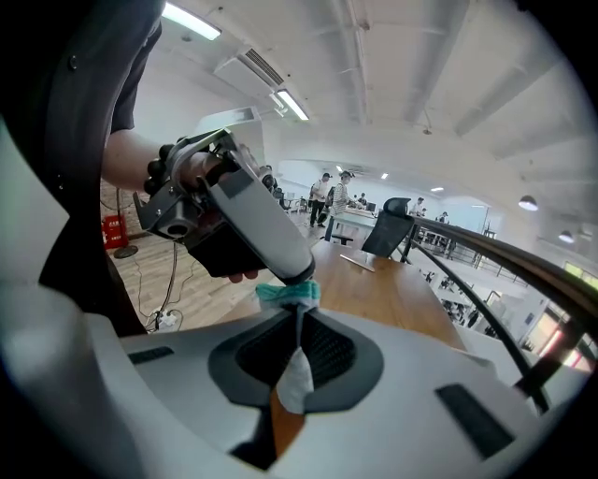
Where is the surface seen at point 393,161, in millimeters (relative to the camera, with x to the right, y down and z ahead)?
(2658, -2084, 3225)

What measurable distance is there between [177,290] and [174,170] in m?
1.73

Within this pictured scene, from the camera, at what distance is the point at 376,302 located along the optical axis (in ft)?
1.22

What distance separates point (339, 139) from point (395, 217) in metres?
3.70

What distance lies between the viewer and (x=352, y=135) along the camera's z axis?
11.173 feet

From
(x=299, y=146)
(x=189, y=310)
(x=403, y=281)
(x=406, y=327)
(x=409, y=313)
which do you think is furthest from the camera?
(x=299, y=146)

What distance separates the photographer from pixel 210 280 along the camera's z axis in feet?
4.84

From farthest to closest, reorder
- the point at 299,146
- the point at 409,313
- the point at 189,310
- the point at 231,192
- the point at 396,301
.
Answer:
the point at 299,146 > the point at 189,310 > the point at 396,301 > the point at 409,313 > the point at 231,192

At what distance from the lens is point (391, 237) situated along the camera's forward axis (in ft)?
3.48

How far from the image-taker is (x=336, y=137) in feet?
11.84

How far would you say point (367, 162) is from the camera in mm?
3538

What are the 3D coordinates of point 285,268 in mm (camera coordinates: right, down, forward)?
(-9, 24, 98)

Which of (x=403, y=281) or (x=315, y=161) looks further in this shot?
(x=315, y=161)

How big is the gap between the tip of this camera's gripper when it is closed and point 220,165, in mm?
135

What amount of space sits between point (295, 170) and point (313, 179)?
28.29 inches

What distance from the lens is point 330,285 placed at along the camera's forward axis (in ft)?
1.43

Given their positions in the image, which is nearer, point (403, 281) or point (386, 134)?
point (403, 281)

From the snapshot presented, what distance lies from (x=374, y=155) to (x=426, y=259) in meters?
3.23

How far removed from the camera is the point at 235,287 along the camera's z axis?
4.760ft

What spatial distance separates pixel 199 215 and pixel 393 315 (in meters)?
0.48

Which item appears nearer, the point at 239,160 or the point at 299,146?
the point at 239,160

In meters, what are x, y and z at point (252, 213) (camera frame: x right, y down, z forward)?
(-0.033, -0.016, 0.099)

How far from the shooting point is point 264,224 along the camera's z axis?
9.9cm

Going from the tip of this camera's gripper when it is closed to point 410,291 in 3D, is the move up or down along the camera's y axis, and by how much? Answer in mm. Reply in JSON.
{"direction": "down", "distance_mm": 163}

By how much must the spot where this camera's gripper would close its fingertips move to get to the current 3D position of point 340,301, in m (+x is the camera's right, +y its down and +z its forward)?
(0.125, 0.132, 0.260)

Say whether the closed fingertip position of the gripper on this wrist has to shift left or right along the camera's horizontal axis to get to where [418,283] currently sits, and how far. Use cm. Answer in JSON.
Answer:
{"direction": "right", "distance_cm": 54.2}

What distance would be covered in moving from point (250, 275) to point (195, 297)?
60.67 inches
